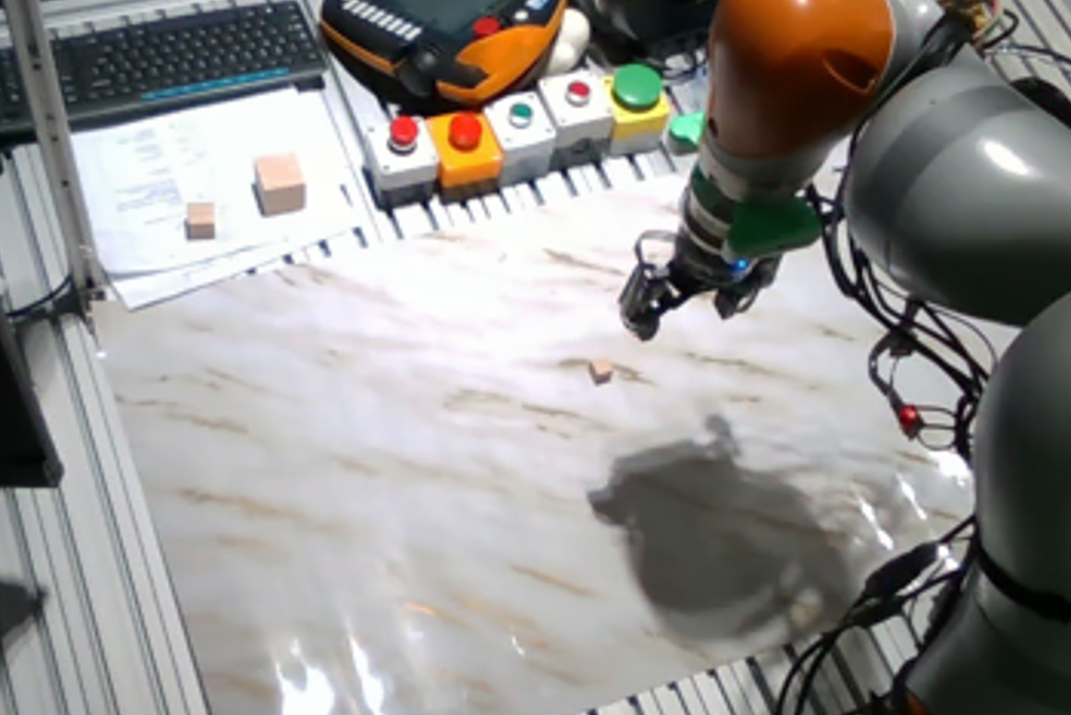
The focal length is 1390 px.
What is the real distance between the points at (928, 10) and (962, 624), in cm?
44.1
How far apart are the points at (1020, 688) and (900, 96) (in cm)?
37.9
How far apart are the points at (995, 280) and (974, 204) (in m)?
0.049
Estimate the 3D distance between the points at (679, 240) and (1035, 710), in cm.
52.7
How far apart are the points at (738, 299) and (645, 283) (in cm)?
12.8
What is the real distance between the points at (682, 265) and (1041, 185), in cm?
43.9
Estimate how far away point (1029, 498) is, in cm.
74.6
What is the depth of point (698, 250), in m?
1.198
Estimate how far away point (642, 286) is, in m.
1.240
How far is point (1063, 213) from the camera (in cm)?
81.0
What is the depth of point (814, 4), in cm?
94.4
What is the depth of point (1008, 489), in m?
0.757
